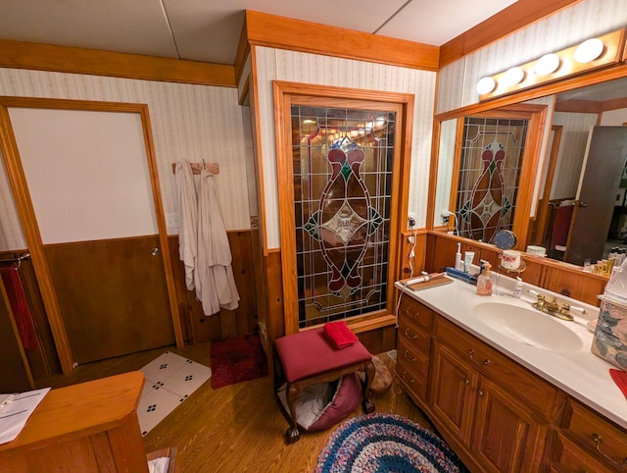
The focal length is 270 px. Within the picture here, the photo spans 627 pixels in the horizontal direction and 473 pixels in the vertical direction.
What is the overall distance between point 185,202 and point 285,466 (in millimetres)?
1974

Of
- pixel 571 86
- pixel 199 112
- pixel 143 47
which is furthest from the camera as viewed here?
pixel 199 112

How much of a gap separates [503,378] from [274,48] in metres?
2.12

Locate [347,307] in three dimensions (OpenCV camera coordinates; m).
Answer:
(0.28, 0.59, 2.23)

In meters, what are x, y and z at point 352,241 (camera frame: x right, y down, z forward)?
(0.31, 0.04, 2.12)

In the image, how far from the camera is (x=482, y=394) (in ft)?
4.30

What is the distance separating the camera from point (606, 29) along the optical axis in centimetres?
119

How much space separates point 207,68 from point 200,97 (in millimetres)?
239

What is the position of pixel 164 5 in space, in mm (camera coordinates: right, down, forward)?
(-809, -1249, 1443)

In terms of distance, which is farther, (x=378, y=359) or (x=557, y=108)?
(x=378, y=359)

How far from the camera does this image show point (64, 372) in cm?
227

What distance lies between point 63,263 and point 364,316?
99.7 inches

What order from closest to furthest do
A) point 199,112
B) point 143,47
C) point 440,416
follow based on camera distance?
point 440,416, point 143,47, point 199,112

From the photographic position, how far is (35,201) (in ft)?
6.72

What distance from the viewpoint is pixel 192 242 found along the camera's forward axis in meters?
2.29

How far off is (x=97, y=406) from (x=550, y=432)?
156cm

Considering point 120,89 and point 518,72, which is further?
point 120,89

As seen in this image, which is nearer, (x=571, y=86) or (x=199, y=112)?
(x=571, y=86)

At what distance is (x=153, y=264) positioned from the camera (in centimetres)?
240

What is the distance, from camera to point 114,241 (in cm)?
226

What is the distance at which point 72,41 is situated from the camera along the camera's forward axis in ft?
5.94

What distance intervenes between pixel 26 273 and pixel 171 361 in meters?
1.31

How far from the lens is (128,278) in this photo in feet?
7.72
